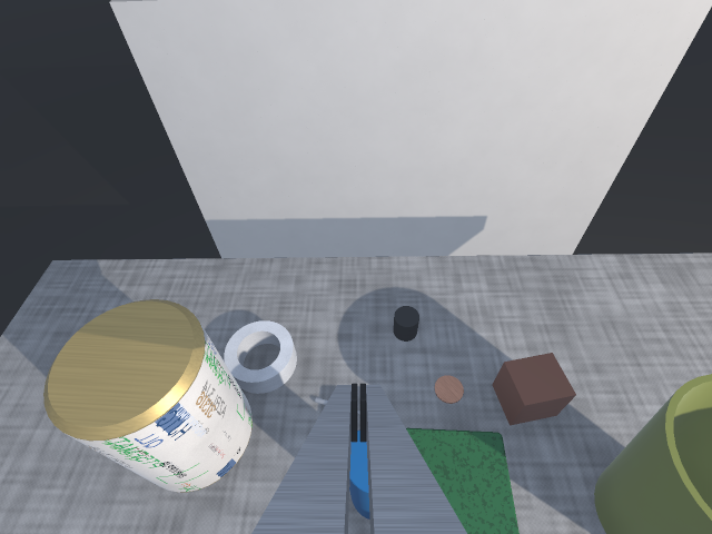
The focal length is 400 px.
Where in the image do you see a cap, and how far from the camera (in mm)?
[406,323], 301 mm

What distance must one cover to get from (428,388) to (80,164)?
1813 millimetres

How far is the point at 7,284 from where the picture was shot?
47.05 inches

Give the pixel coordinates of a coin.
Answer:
(448,389)

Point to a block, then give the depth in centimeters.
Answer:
[532, 388], 25.0 centimeters

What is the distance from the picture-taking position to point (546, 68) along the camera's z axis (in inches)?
21.43

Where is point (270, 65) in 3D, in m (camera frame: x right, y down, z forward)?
(-0.117, -0.278, 0.547)

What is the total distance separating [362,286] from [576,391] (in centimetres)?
18.1

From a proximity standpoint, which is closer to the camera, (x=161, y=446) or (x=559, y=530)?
(x=161, y=446)

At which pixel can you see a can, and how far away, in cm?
(150, 395), 17.8 cm

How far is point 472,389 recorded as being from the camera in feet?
0.943

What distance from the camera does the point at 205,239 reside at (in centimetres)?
128.8

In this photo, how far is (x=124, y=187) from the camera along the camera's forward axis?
1484 mm

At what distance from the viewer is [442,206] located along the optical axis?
73.5 centimetres

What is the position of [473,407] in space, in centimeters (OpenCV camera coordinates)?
(8.2, 9.9, 27.9)

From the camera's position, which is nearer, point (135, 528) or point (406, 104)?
point (135, 528)

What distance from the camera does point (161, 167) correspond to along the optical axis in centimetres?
155.8

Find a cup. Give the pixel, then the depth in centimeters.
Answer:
[658,473], 17.0 centimeters

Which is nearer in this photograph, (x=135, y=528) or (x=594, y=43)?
(x=135, y=528)

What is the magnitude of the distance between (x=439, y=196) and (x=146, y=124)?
5.268ft

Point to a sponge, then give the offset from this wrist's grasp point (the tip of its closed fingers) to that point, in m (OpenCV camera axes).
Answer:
[471, 476], offset (0.061, 0.068, 0.082)

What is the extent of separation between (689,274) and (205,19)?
601 mm

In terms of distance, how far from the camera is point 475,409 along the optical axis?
278 mm
